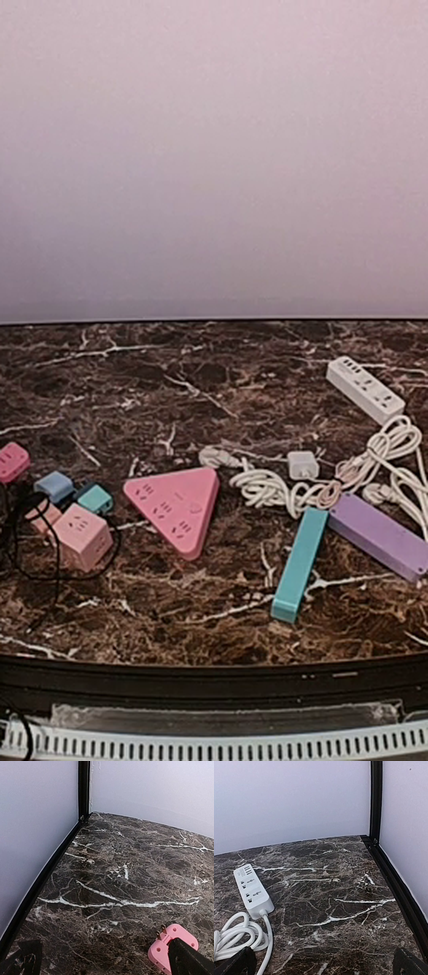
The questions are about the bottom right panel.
(1) Robot, how far forward along the gripper's pointing direction is the white strip at column 251, row 888 from your fingertips (metres)? Round it.
Solution: approx. 0.20 meters
(2) left or right of the gripper, the white strip at column 251, row 888?
Solution: left
